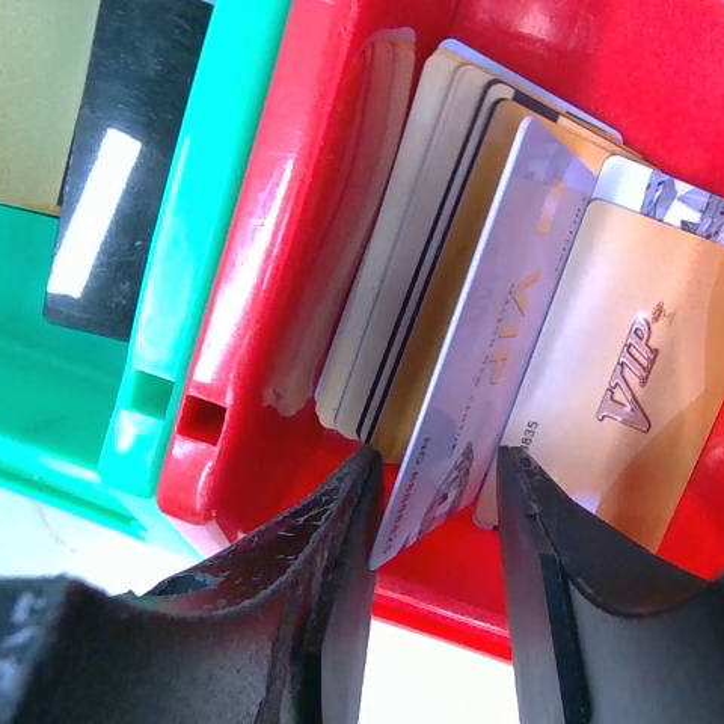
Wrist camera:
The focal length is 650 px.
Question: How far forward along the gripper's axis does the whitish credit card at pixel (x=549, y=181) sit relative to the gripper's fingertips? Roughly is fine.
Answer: 3 centimetres.

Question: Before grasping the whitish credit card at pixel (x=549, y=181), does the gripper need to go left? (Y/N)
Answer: N.

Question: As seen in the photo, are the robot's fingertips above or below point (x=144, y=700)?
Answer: Above.

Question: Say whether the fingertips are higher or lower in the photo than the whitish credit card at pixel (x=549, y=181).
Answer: Lower.

